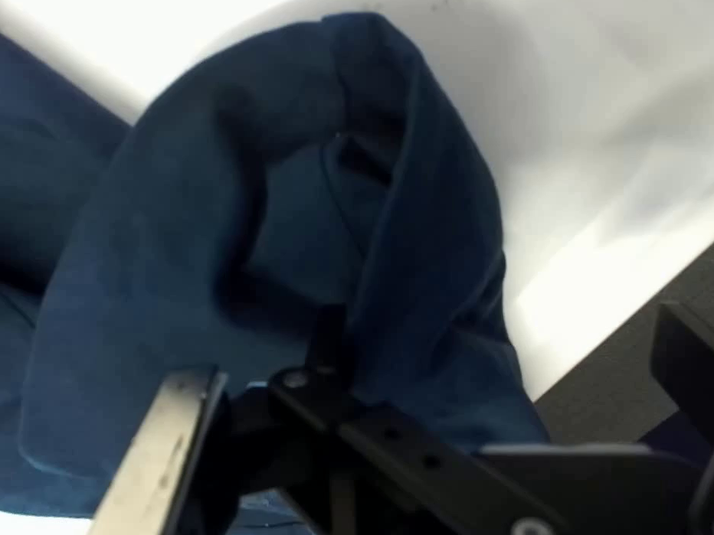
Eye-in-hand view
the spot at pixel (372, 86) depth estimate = 6 inches
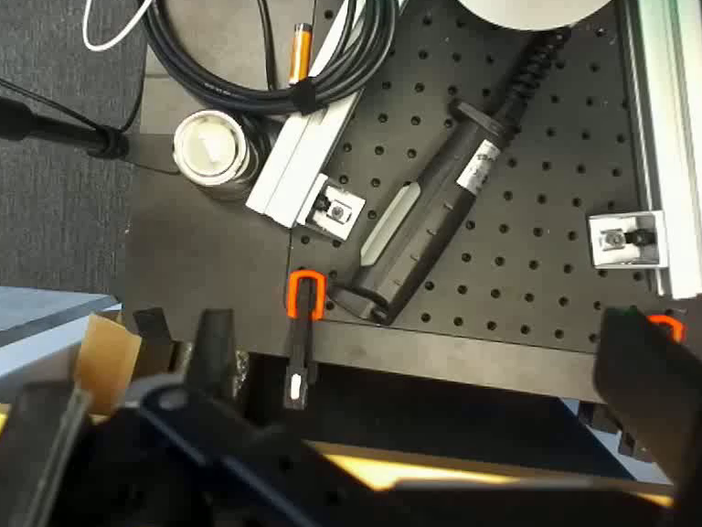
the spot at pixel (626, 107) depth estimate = 21 inches
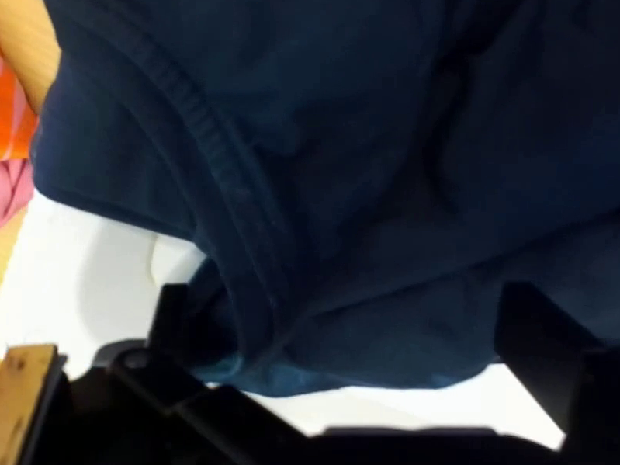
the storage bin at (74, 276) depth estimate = 8 inches
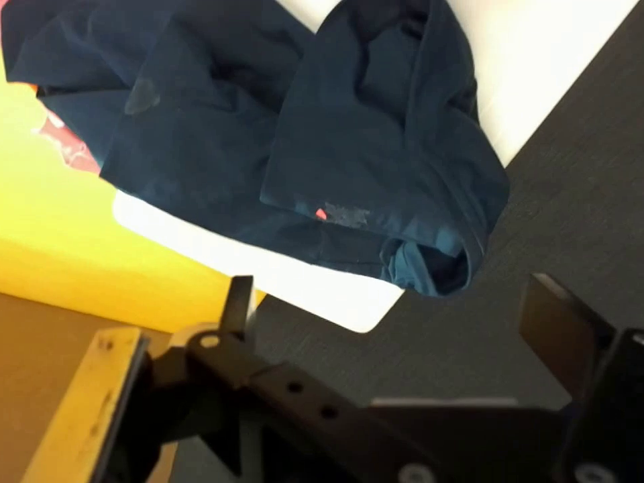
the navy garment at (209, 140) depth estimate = 14 inches
